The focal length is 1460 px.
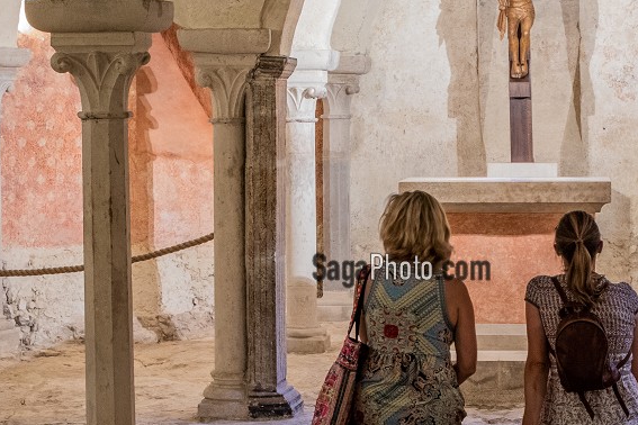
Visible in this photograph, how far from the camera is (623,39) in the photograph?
584 inches

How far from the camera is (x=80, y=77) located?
21.1 ft

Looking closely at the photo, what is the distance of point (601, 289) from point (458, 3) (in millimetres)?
10342

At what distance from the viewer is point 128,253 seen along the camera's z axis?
20.9ft

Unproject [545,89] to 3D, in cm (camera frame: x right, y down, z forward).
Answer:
(233, -127, 1497)

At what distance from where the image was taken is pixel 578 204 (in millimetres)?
9911

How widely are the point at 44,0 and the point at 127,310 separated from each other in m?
1.39

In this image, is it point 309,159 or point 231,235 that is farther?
point 309,159

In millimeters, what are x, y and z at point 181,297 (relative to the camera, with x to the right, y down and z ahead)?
(-1252, 780, 13438)

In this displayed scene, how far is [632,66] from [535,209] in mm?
5400

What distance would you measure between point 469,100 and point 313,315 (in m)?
4.26

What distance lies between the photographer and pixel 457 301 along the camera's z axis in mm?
4930

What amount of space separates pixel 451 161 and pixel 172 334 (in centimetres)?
371

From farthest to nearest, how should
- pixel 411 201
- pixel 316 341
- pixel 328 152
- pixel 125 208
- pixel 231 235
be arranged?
pixel 328 152, pixel 316 341, pixel 231 235, pixel 125 208, pixel 411 201

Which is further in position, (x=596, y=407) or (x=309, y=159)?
(x=309, y=159)

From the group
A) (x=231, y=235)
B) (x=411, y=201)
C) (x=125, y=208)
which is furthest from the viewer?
(x=231, y=235)

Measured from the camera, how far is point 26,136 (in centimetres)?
1288

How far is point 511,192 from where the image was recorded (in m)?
9.79

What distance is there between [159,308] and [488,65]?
4.36 m

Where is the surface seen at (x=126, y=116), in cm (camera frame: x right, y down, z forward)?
(-84, -42, 645)

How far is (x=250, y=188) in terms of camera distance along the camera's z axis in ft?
29.7

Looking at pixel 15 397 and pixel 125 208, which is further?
pixel 15 397

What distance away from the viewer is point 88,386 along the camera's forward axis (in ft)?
21.3
